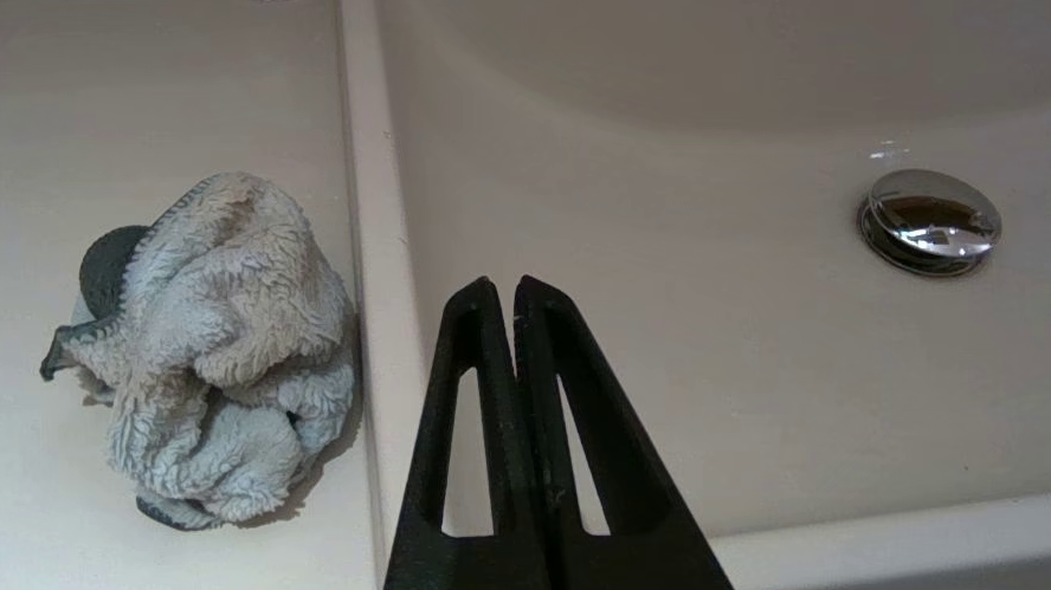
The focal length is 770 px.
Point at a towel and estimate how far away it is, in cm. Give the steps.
Position in the image: (214, 347)
Endpoints: (121, 471), (320, 249)
Span in the image = sqrt((320 - 121)**2 + (471 - 249)**2) = 298 px
True span ~ 8.7 cm
Depth = focal length * true span / span in the image = 770 * 8.7 / 298 = 22.5 cm
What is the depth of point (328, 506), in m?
0.25
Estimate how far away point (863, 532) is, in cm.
18.3
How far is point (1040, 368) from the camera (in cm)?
31.5
